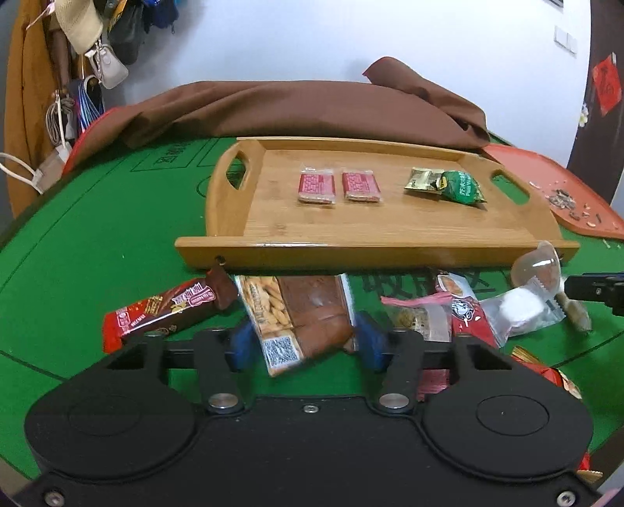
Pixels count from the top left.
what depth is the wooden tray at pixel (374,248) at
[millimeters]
The wooden tray at pixel (374,248) sits about 196 millimeters away.

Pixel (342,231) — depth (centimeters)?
It's 23.9 centimeters away.

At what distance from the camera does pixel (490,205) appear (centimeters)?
About 29.9 centimeters from the camera.

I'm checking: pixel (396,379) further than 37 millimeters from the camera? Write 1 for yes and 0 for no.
1

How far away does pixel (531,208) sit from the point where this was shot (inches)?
Maybe 10.6 inches.

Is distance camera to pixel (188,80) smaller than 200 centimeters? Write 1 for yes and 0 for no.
1

